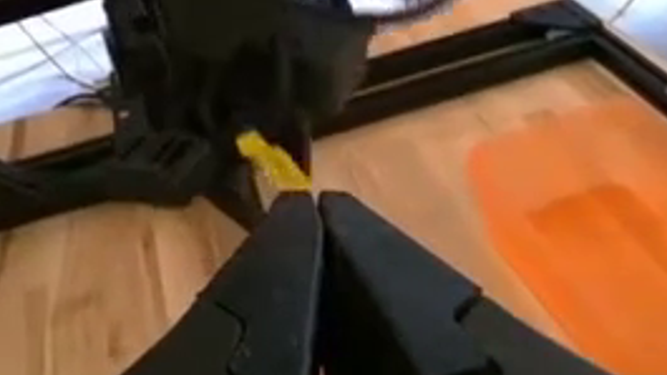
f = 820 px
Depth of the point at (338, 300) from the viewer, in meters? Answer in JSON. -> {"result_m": 0.088}
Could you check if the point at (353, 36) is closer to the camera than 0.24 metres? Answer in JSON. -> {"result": false}
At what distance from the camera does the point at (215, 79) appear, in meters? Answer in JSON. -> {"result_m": 0.378}
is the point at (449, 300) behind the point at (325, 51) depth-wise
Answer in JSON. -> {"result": false}
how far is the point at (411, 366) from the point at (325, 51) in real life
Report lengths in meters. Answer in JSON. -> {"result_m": 0.322}
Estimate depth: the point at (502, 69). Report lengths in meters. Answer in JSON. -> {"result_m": 0.738}
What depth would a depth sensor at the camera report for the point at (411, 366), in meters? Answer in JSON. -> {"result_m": 0.067}
